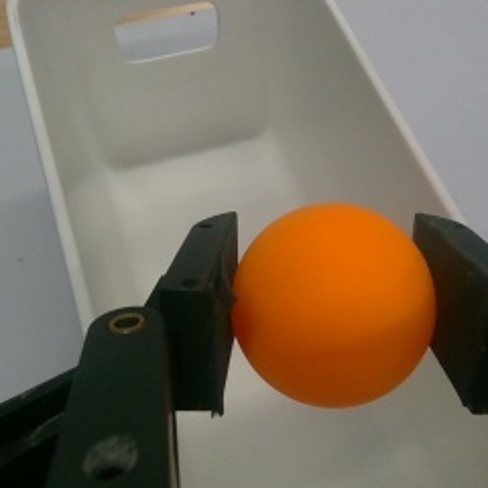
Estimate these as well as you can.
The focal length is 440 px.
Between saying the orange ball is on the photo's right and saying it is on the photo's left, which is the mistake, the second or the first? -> The second.
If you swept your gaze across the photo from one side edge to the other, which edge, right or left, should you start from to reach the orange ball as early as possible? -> Right.
